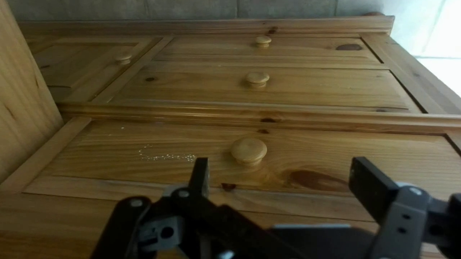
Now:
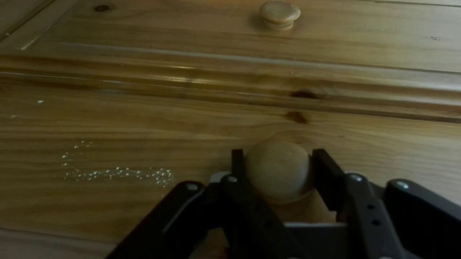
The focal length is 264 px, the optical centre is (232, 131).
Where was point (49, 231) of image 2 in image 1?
[138, 179]
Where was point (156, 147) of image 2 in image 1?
[187, 146]
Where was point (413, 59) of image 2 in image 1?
[336, 100]
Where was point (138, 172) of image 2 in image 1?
[178, 156]
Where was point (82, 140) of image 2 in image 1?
[147, 144]
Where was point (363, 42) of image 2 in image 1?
[307, 92]
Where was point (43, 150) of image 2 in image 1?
[128, 149]
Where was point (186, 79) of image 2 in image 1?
[201, 114]
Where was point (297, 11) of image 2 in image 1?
[267, 76]
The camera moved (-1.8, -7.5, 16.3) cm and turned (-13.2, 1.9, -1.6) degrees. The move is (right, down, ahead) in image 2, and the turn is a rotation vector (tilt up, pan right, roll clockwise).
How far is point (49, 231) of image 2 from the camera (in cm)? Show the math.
Same point in image 1: (138, 179)
Lens distortion: small
Corrected for the turn = (138, 179) rotated by (13.2, -1.9, 1.6) degrees = (129, 115)
Disparity in y = 115 − 231 = -116 px
Pixels from centre = 115 − 131 = -16 px
Depth = (focal length × move down − pixels from centre × move ahead) / disparity = (264 × (-7.5) − (-16) × 16.3) / (-116) = (-1980 − (-260.8)) / (-116) = -1719.2 / (-116) = 14.8 cm
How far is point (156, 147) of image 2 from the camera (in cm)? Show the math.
Same point in image 1: (187, 146)
Lens distortion: small
Corrected for the turn = (187, 146) rotated by (13.2, -1.9, 1.6) degrees = (178, 83)
Disparity in y = 83 − 147 = -64 px
Pixels from centre = 83 − 131 = -48 px
Depth = (focal length × move down − pixels from centre × move ahead) / disparity = (264 × (-7.5) − (-48) × 16.3) / (-64) = (-1980 − (-782.4)) / (-64) = -1197.6 / (-64) = 18.7 cm
